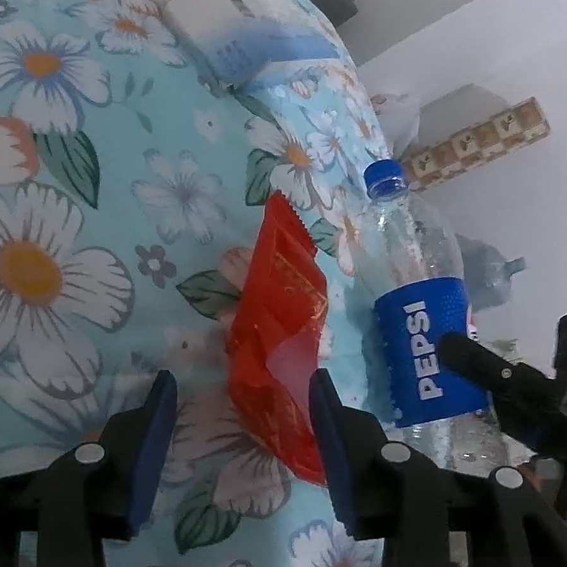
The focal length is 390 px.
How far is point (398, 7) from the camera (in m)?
1.031
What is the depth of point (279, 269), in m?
0.150
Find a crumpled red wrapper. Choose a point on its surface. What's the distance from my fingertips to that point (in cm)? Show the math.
Where the fingertips would meet: at (243, 387), depth ≈ 13.1 cm
Crumpled red wrapper: at (281, 338), depth ≈ 14.0 cm
Ahead = object depth − fingertip depth = 14.0 − 13.1 = 0.9 cm
Right of the fingertips ≈ 1.4 cm
Down from the fingertips ≈ -1.6 cm
Distance = √(ahead² + right² + down²) = √(0.9² + 1.4² + (-1.6)²) = 2.3 cm
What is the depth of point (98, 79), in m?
0.147
